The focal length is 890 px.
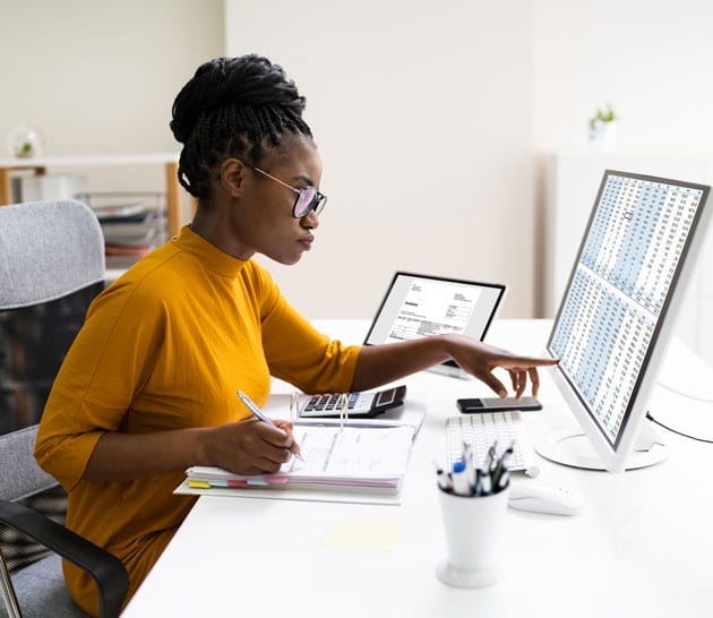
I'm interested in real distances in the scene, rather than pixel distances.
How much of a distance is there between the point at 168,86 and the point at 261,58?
230 cm

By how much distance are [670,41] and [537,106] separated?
0.60 metres

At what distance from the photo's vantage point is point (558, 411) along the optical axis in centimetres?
159

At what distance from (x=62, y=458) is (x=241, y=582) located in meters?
0.39

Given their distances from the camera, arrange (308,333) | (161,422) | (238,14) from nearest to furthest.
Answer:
(161,422)
(308,333)
(238,14)

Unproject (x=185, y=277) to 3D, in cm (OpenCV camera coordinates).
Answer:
(-27, -5, 138)

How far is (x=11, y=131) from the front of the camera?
11.3 feet

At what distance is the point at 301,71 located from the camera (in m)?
3.50

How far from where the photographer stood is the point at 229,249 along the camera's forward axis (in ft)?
4.77

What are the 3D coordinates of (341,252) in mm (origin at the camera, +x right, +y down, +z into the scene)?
(-62, -229, 3615)

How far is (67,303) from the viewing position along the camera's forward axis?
5.28 feet

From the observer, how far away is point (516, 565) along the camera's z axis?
3.30 ft

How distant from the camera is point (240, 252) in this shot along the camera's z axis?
1.47 m

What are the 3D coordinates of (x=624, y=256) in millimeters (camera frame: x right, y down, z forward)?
(388, -76, 1282)

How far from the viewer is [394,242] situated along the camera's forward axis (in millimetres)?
3613

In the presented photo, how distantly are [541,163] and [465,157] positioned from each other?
0.35m

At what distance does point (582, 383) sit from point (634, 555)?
1.18 feet

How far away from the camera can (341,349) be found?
5.75 ft

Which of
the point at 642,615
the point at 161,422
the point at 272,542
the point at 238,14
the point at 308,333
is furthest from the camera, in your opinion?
the point at 238,14

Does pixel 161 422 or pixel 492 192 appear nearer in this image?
pixel 161 422

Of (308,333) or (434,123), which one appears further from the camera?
(434,123)

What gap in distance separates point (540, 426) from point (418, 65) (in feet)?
7.49

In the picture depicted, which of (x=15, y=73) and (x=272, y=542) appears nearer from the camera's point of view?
(x=272, y=542)
